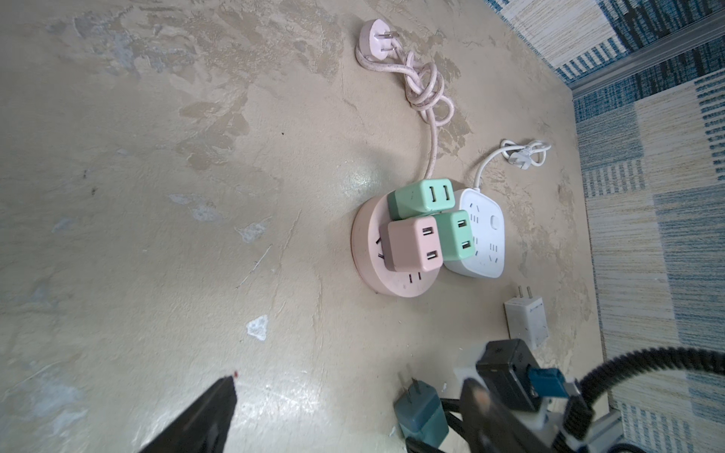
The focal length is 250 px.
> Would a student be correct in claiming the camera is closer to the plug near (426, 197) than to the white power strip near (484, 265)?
Yes.
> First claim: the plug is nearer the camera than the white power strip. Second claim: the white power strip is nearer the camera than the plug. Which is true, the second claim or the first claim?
The first claim.
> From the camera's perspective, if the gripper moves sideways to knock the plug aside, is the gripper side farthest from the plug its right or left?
Left.
